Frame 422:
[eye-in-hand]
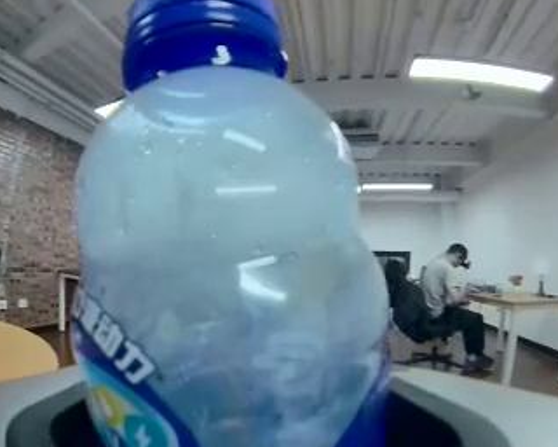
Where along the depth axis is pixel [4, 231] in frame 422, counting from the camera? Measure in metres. The depth of pixel [4, 231] in frame 422 is 1.79 m.
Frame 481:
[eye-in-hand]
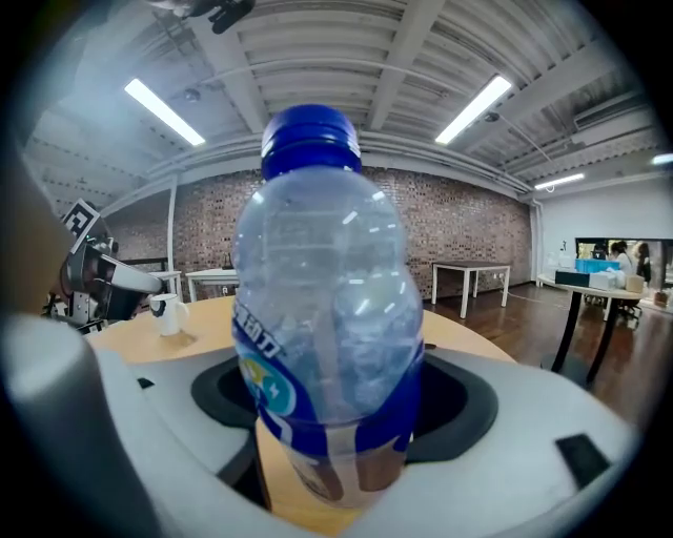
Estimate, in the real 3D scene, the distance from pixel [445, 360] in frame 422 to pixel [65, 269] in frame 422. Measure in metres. From pixel [445, 360] in frame 422 to pixel [65, 269] in frame 422 it is 4.22 m.
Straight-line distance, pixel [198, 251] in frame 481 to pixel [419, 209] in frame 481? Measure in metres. Measured in 3D, the distance from pixel [198, 251] in frame 481 to pixel [419, 209] in frame 481 is 3.85 m.
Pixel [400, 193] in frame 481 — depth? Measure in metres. Seen from the camera, pixel [400, 193] in frame 481 lies at a depth of 2.38 m.
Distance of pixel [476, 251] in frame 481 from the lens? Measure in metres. Looking through the camera, pixel [476, 251] in frame 481 is about 2.58 m away.
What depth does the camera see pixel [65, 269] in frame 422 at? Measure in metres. Looking through the camera, pixel [65, 269] in frame 422 is about 2.49 m away.
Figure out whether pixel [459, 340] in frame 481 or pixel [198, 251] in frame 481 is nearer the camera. Measured from the camera, the closer of pixel [198, 251] in frame 481 and pixel [459, 340] in frame 481 is pixel [459, 340] in frame 481.
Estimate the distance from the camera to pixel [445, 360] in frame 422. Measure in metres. The camera's distance to pixel [445, 360] in frame 422 comes out to 2.19 m.
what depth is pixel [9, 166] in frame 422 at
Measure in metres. The depth of pixel [9, 166] in frame 422 is 1.83 m.
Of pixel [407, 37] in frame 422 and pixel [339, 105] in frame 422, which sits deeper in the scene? Between pixel [407, 37] in frame 422 and pixel [339, 105] in frame 422, the object deeper in the scene is pixel [339, 105] in frame 422.
